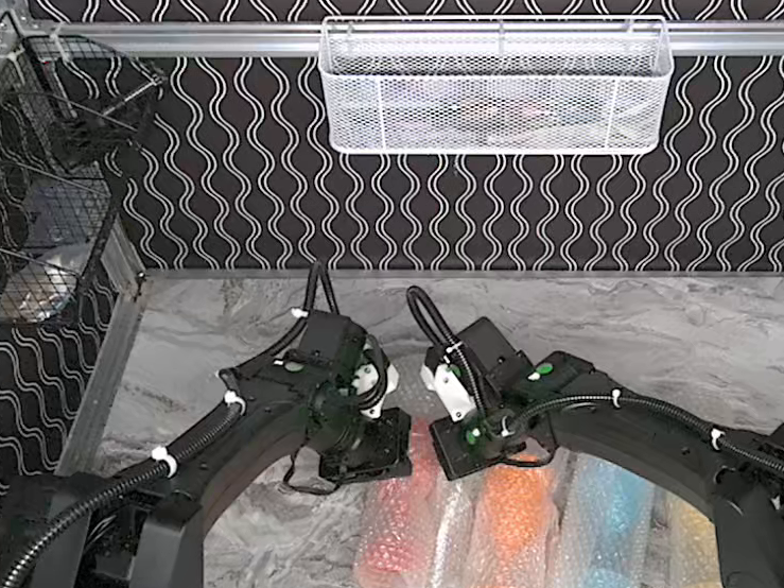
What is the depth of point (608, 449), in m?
0.653
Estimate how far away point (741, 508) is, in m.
0.535
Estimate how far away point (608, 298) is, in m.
1.205
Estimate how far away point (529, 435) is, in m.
0.714
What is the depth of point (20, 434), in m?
0.977
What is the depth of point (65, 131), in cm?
95.5
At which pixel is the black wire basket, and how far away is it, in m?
(6, 212), 0.954 m
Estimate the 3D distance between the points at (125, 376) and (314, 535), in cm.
38.5
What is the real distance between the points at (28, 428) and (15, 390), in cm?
5.6
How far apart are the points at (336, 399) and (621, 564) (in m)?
0.363
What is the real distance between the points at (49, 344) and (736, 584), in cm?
90.2
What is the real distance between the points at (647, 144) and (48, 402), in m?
0.828
